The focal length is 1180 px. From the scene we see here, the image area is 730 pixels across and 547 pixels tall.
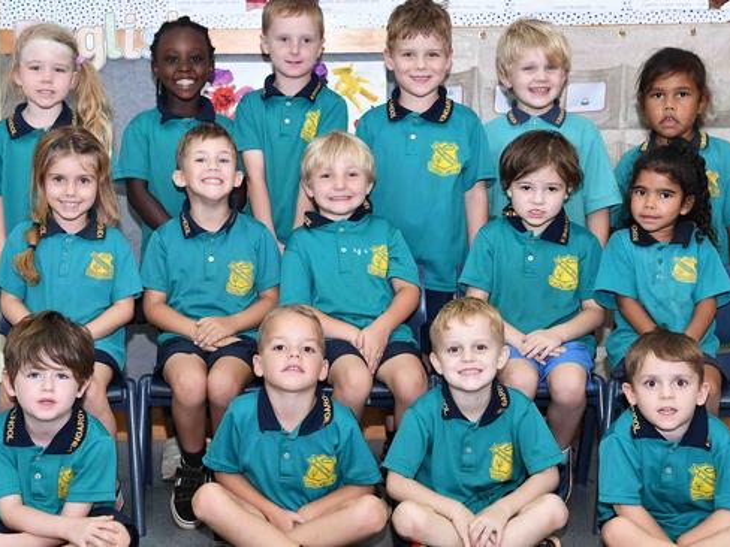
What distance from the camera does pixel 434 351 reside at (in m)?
2.86

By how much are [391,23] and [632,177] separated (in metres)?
0.85

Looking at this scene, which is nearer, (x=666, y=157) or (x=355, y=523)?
(x=355, y=523)

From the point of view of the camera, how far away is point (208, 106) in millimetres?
3638

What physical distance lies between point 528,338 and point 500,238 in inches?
11.9

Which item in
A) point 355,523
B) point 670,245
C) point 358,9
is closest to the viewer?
point 355,523

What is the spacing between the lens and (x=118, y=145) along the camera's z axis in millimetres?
3894

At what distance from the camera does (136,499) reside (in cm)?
302

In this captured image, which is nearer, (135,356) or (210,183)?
(210,183)

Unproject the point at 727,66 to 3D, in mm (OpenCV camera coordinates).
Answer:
(1174, -670, 3838)

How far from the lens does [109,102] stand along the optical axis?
3816 mm

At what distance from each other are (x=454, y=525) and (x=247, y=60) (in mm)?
1841

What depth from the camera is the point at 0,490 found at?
263 cm

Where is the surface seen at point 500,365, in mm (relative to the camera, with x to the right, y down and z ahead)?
(319, 217, 2787)

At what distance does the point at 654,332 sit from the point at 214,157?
127 centimetres

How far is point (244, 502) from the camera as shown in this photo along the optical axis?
276 centimetres

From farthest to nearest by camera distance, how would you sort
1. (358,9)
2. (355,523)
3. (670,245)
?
(358,9), (670,245), (355,523)

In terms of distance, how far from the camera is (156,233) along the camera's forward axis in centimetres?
330

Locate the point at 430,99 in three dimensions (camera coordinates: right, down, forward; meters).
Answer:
(0.19, -0.52, 3.52)

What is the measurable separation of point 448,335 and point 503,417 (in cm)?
24

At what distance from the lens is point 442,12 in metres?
3.51

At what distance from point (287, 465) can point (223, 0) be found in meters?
1.73

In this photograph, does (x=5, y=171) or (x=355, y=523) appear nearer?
(x=355, y=523)
